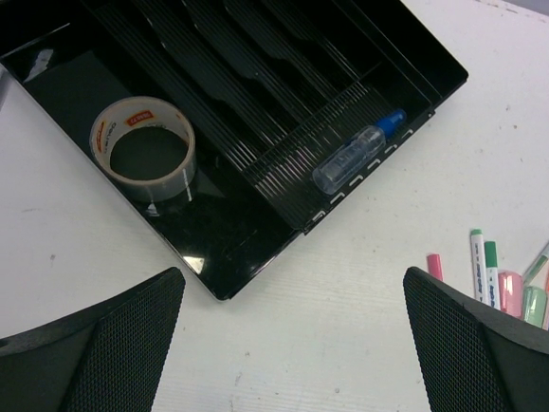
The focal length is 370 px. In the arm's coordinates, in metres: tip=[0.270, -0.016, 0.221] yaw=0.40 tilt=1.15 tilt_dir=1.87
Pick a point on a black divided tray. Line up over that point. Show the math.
Black divided tray: at (237, 57)
Spot straight below the gripper: (248, 320)
Gap right in the picture ≈ -0.028 m
Gap up in the picture ≈ 0.276 m
Picture right, in the arm's axes = (cos(yaw), sin(yaw)) = (cos(0.40), sin(0.40)) = (0.921, 0.389)
Picture up, in the arm's axes = (-sin(yaw), cos(yaw)) = (-0.389, 0.921)
Move = gap right × picture right + gap up × picture up = -0.028 × (0.921, 0.389) + 0.276 × (-0.389, 0.921) = (-0.133, 0.243) m
Target = tip + move = (0.270, -0.016) + (-0.133, 0.243) = (0.137, 0.227) m
Distance to move = √((-0.133)² + 0.243²) = 0.277 m
Lined up before the move (within 0.02 m)? 0.277 ≥ 0.02, so no
